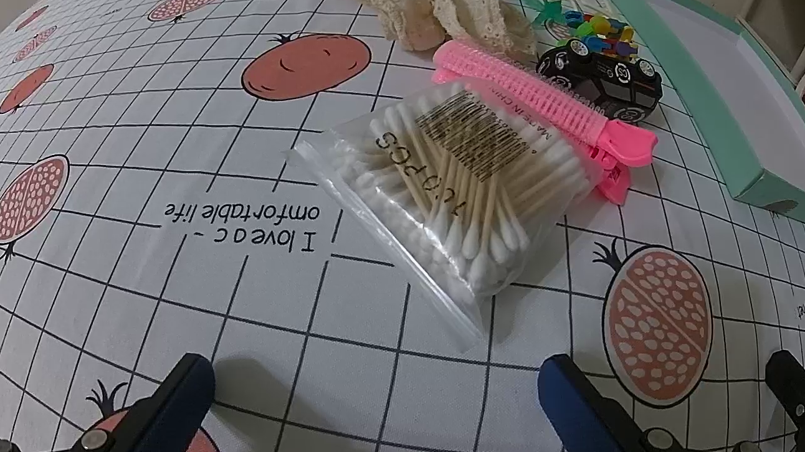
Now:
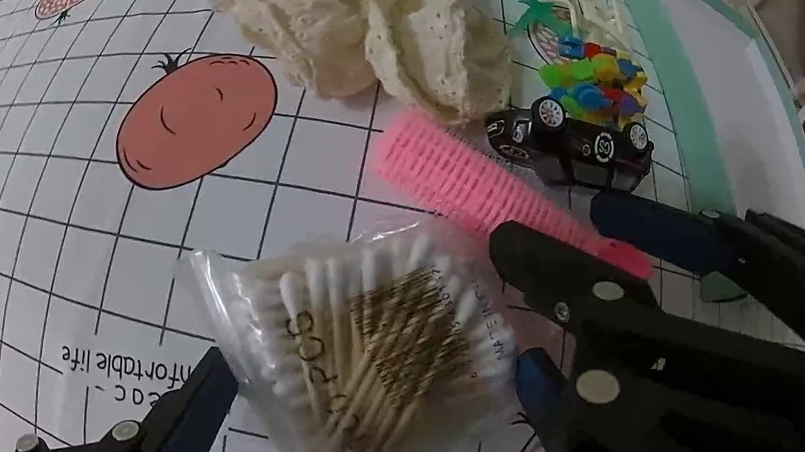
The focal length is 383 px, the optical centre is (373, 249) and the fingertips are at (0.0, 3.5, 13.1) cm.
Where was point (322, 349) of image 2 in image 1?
[408, 154]
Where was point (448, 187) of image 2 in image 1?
[504, 83]
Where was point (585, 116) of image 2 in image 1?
[601, 52]
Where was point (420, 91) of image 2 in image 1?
[473, 38]
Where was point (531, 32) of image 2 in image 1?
[547, 27]
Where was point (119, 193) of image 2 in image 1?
[244, 104]
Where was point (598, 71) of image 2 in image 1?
[595, 27]
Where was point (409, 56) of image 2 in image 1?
[464, 17]
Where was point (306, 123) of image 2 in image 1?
[394, 67]
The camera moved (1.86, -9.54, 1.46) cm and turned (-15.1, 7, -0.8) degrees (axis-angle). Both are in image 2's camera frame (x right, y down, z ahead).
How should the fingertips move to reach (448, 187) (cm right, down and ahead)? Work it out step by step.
Same point in image 1: (504, 83)
Lens distortion: too large to triangulate
Depth by eye ≈ 12.5 cm
Right of the camera = (x − centre x) × depth / focal length = (448 − 373) × 12.5 / 383 = 2.4 cm
Down from the camera = (y − centre y) × depth / focal length = (187 − 249) × 12.5 / 383 = -2.0 cm
Offset = (right, down, depth) − fingertips = (2.4, -2.0, 12.5) − (0.0, 3.5, 13.1) = (2.4, -5.5, -0.6) cm
If I closed now, would that point be between the fingertips? no
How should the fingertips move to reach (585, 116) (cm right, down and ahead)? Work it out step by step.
Same point in image 1: (601, 52)
Lens distortion: too large to triangulate
Depth by eye ≈ 13.7 cm
Right of the camera ≈ 9.0 cm
Down from the camera ≈ -5.6 cm
Offset = (right, down, depth) − fingertips = (9.0, -5.6, 13.7) − (0.0, 3.5, 13.1) = (9.0, -9.1, 0.6) cm
If I closed now, would that point be between the fingertips? no
